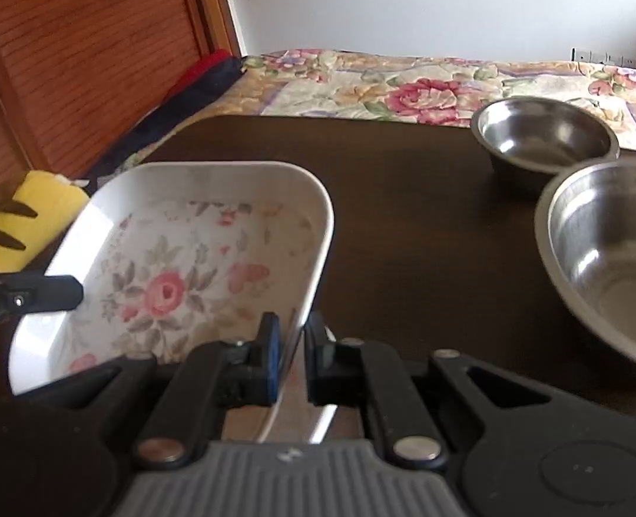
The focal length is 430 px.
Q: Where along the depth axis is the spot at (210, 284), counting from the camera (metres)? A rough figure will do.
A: 0.18 m, roughly.
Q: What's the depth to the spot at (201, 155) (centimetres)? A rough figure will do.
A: Around 45 cm.
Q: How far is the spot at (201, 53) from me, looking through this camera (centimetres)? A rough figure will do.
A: Approximately 121 cm.
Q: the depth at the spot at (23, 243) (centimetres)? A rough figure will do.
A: About 57 cm from the camera.
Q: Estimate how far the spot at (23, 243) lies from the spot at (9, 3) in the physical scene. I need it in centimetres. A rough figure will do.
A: ~52 cm
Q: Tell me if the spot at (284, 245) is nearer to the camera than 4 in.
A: no
